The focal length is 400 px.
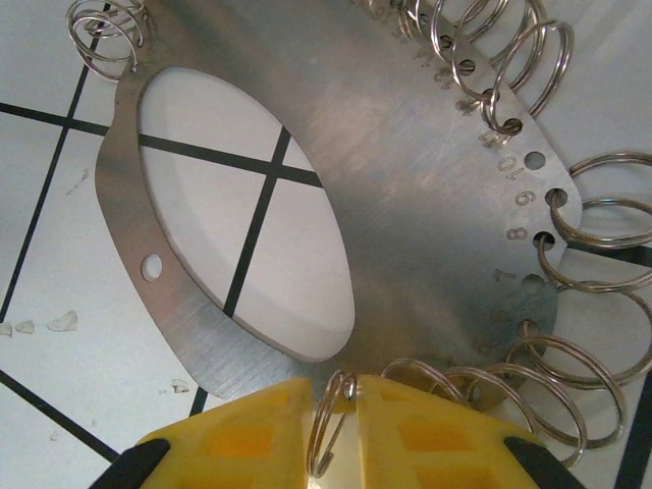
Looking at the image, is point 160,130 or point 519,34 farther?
point 160,130

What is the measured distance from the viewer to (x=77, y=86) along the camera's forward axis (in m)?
0.160

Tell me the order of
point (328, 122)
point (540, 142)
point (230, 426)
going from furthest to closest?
point (328, 122) > point (540, 142) > point (230, 426)

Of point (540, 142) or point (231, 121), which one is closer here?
point (540, 142)

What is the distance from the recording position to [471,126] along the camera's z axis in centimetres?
9.9

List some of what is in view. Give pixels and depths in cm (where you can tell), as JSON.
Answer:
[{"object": "split ring", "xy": [601, 203]}, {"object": "flat steel plate", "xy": [406, 194], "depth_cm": 10.3}]

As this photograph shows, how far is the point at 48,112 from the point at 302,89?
0.384 ft

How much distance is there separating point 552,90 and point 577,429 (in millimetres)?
75

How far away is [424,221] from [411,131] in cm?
2.4

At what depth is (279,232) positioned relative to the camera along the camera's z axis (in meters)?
0.115

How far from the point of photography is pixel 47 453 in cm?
13.6

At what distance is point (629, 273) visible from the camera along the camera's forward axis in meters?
0.082

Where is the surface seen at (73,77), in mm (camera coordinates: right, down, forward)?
(-102, -69, 162)

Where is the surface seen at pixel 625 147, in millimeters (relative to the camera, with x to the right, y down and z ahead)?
(65, -22, 86)

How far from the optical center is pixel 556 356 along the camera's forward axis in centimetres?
8.4

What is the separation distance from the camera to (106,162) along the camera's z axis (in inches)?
5.78

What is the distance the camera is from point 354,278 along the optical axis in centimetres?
10.5

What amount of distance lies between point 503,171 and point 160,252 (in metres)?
0.104
